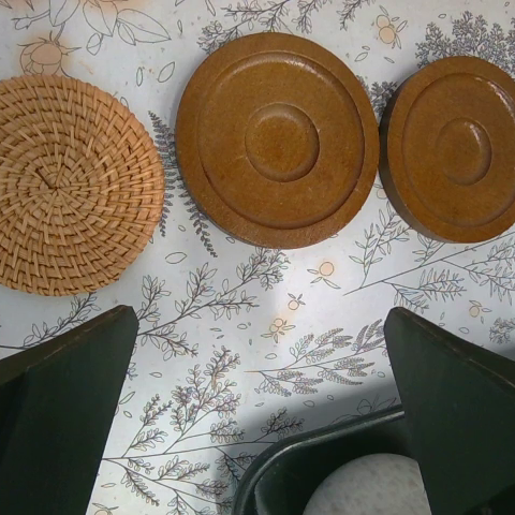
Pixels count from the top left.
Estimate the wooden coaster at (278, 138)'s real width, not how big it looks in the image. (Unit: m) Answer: 0.107 m
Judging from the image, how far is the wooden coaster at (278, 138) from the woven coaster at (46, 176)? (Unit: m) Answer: 0.113 m
